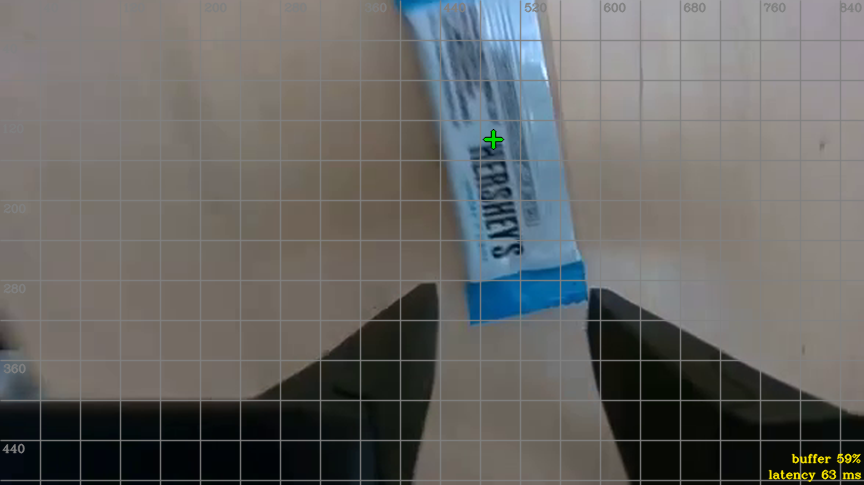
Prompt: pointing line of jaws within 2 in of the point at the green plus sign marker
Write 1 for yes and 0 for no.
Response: 1

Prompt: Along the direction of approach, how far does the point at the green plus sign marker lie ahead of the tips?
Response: ~0.9 in.

